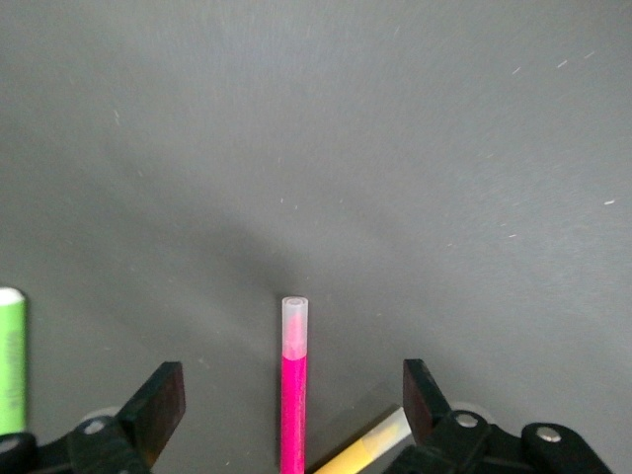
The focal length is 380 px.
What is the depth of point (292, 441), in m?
0.251
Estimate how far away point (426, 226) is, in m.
0.224
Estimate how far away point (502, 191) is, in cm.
21.9
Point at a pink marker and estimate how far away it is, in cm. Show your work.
Location: (293, 414)
Endpoints: (280, 385), (306, 385)
Apparent span = 306 - 280 = 26 px
True span ≈ 1.6 cm
Depth = focal length * true span / apparent span = 380 * 1.6 / 26 = 23.4 cm
